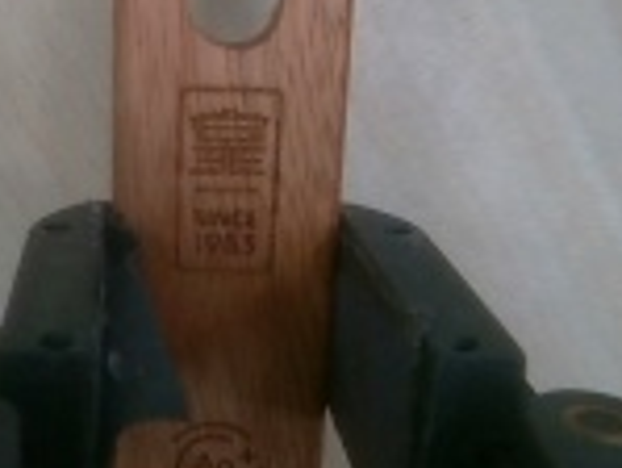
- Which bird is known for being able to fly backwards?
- The hummingbird is known for being able to fly backwards.
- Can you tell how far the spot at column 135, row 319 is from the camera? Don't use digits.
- eight centimetres
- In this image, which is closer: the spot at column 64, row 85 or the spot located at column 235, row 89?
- the spot located at column 235, row 89
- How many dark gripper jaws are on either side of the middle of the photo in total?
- There are two dark gripper jaws, one on each side.
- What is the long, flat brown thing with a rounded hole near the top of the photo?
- It is a flat piece of wood with markings on it, possibly the handle of a utensil.
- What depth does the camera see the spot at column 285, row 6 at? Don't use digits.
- nine centimetres
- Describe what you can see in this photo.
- A flat piece of brown wood with a hole and dark printed markings sits between two dark gripper jaws. Behind it is a pale, plain surface, and the picture is rather blurry.
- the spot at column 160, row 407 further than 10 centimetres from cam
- no
